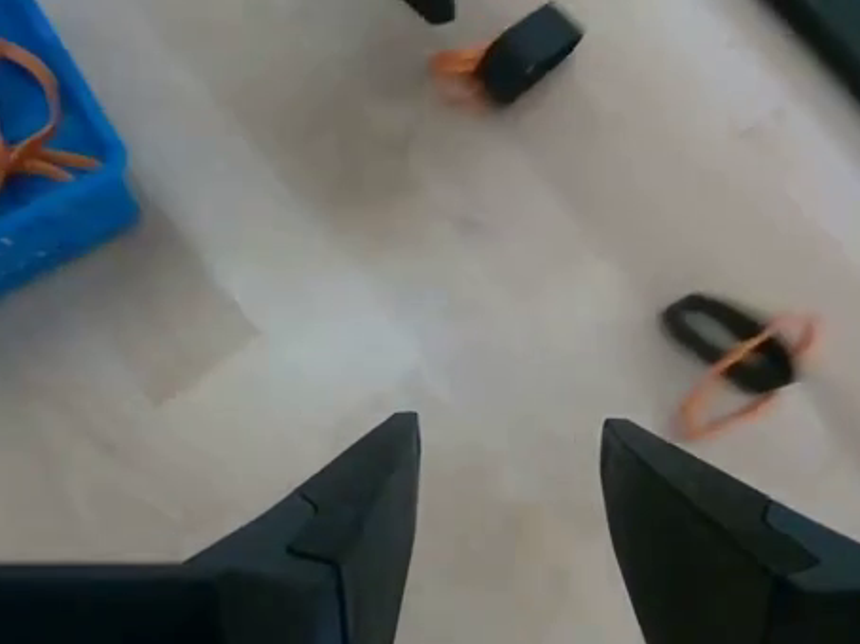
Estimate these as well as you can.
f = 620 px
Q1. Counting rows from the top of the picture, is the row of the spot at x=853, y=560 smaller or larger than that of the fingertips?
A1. The row number is larger for the spot at x=853, y=560.

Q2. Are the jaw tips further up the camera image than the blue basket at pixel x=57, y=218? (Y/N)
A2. N.

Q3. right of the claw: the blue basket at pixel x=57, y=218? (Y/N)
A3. N.

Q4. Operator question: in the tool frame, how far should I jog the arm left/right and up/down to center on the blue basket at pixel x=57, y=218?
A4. Move the gripper 14.6 cm left and 2.0 cm up.

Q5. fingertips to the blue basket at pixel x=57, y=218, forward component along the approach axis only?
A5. 11.1 cm from the fingertips.

